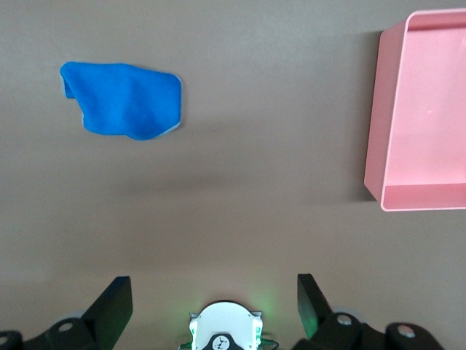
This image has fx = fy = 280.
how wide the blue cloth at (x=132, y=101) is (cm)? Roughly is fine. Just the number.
13
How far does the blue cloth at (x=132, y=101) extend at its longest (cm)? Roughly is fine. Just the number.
19
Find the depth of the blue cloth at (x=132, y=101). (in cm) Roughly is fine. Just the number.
53
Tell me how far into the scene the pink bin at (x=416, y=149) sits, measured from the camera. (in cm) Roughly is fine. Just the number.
57
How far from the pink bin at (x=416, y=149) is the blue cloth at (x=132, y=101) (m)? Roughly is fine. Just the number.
0.57
